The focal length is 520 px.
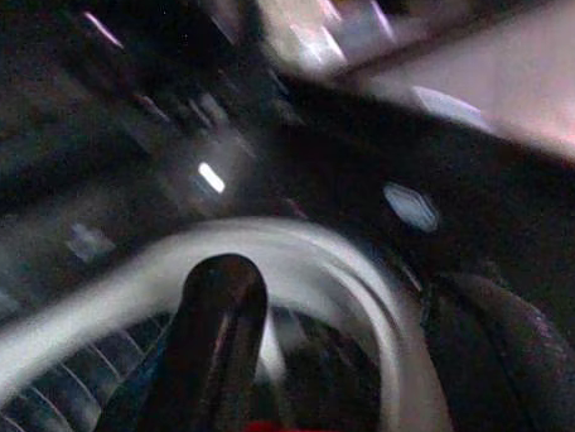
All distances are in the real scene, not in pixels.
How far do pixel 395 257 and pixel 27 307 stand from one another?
0.980 ft

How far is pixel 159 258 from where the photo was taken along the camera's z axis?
454mm

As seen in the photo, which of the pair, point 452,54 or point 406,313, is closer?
point 406,313

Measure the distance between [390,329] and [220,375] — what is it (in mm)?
406

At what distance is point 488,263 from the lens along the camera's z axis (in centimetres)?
32.4

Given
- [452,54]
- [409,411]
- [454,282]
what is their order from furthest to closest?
[452,54]
[409,411]
[454,282]

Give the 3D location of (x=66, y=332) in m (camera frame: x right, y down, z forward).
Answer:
(-0.197, 0.104, 0.459)

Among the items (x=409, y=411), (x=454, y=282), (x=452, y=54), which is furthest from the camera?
(x=452, y=54)

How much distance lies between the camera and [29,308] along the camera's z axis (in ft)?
1.347

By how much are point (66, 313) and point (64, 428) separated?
160 mm

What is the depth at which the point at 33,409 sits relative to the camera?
1.586 ft

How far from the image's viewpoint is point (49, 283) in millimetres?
418

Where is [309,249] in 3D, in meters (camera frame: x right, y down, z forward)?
(0.021, 0.031, 0.477)

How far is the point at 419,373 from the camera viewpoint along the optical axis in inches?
15.83

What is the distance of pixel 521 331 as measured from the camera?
7.1 centimetres

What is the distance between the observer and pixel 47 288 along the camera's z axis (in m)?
0.417

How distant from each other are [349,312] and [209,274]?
0.424 meters

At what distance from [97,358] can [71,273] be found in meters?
0.126

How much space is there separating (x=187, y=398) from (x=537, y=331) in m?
0.049

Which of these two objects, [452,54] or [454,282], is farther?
[452,54]

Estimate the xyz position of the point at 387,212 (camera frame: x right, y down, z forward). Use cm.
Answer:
(8.2, -0.2, 41.5)

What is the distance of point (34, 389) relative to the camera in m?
0.476
